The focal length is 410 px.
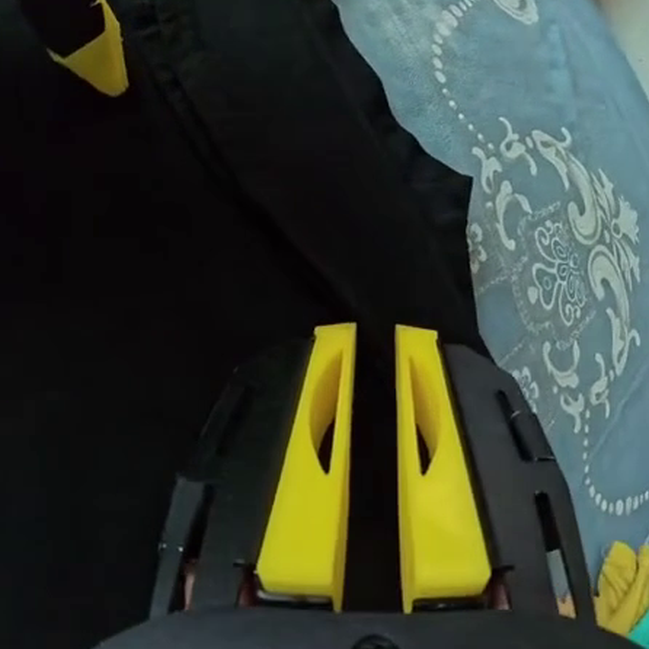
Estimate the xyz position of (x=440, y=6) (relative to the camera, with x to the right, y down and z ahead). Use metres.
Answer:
(0.102, -0.314, 0.322)

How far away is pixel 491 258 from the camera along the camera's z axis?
11.36 inches

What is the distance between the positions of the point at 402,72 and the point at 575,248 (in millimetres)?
230

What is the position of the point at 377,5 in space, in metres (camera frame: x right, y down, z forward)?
(0.036, -0.273, 0.288)

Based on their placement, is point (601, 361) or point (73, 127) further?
point (601, 361)

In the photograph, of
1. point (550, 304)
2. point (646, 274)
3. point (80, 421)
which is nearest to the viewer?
point (80, 421)

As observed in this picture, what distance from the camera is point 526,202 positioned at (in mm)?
319

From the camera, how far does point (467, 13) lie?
0.338 meters

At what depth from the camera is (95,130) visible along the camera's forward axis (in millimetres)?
177

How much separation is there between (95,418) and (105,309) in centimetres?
4.7

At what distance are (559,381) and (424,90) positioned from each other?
0.264 metres

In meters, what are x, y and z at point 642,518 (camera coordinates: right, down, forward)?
(0.362, 0.225, 0.346)

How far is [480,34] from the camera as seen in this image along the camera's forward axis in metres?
0.340

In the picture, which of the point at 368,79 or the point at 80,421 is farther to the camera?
the point at 368,79

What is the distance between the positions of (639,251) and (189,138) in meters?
0.500

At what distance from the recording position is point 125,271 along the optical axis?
0.177m

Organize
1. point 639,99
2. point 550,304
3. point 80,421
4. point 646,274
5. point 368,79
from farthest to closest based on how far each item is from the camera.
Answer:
point 639,99
point 646,274
point 550,304
point 368,79
point 80,421

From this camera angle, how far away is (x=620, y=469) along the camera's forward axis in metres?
0.333

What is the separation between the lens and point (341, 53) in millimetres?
252

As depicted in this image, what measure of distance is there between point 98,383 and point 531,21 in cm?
58.7

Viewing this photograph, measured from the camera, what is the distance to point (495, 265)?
28.9cm

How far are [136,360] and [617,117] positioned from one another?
0.642m
